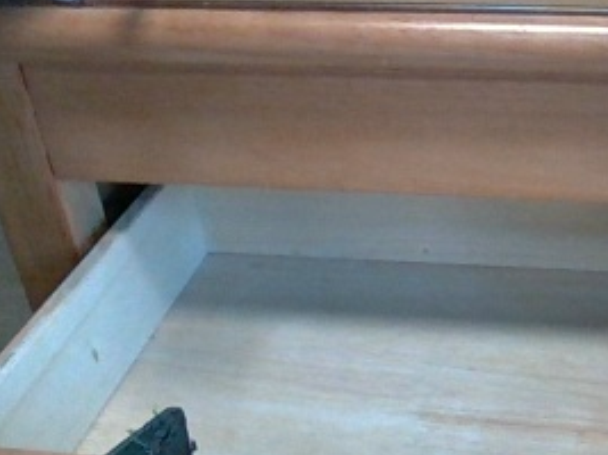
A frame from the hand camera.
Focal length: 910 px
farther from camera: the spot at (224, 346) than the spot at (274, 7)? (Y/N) Y
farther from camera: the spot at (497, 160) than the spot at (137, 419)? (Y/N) N
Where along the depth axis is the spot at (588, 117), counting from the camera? 370 mm
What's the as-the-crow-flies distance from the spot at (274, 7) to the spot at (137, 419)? 219 mm
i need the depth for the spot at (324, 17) 381 mm
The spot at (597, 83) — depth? 361 mm
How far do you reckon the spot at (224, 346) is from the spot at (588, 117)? 247 mm
